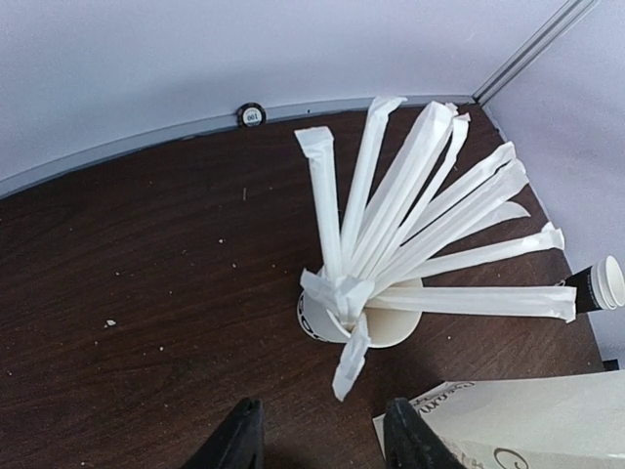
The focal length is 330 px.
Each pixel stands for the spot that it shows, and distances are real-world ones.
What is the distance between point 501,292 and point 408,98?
1.524ft

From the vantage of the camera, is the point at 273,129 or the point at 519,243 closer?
the point at 519,243

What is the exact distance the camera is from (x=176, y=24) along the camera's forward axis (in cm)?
24.2

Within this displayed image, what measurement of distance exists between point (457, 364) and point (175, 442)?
0.333 m

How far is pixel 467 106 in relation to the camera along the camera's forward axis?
0.599 meters

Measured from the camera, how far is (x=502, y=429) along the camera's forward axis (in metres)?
0.180

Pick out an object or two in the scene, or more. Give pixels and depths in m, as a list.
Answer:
- stirrer cup (391, 323): 0.259 m

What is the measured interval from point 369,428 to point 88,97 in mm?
456

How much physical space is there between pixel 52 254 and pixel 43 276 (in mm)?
24

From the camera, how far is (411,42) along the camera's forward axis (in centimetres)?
40.9

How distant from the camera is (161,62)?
0.274 metres

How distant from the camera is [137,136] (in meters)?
0.347

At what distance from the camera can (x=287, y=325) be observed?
32.1 cm

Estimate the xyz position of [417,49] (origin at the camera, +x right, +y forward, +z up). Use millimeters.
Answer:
(148, 429, 299)

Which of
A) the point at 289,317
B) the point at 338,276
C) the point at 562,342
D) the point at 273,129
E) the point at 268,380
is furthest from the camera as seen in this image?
the point at 562,342

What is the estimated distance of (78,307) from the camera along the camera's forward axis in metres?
0.251

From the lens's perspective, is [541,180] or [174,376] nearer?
[174,376]

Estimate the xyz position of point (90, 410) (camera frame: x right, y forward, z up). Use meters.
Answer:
(-0.211, 0.223, -0.152)
